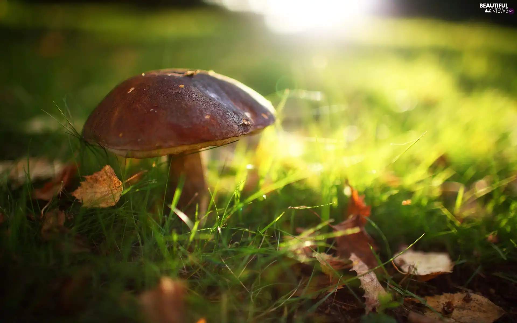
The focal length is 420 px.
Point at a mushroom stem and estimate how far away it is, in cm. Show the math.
Location: (191, 183)
Edges: (183, 154), (201, 221)
Apparent size = √((201 - 183)² + (221 - 154)²) = 69 px
Physical size ≈ 4.7 cm
Depth = focal length · physical size / apparent size = 420 · 4.7 / 69 = 28.6 cm
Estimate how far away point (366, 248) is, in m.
0.250
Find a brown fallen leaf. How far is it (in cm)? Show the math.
Location: (423, 263)
Edges: (393, 261), (453, 266)
Apparent size = √((453 - 393)² + (266 - 261)²) = 60 px
Physical size ≈ 3.6 cm
Depth = focal length · physical size / apparent size = 420 · 3.6 / 60 = 25.2 cm
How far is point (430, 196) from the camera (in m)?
0.298
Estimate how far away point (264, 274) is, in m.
0.233
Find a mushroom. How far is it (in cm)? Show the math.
Location: (177, 121)
Edges: (84, 127), (273, 116)
Apparent size = √((273 - 84)² + (127 - 116)²) = 189 px
Physical size ≈ 10.5 cm
Depth = focal length · physical size / apparent size = 420 · 10.5 / 189 = 23.3 cm
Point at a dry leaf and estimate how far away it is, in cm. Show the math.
Location: (356, 232)
Edges: (347, 181), (366, 265)
Apparent size = √((366 - 347)² + (265 - 181)²) = 86 px
Physical size ≈ 5.2 cm
Depth = focal length · physical size / apparent size = 420 · 5.2 / 86 = 25.4 cm
